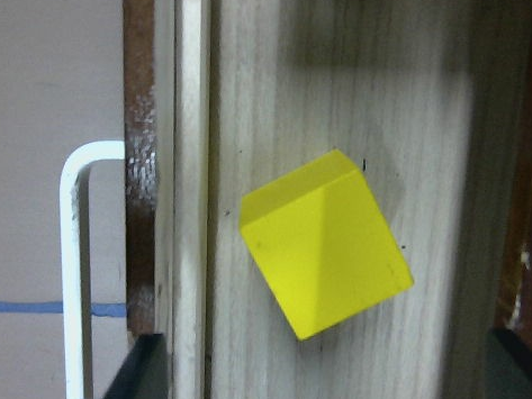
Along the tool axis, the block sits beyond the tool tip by 4.3 centimetres.
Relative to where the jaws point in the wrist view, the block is 2.1 centimetres up.
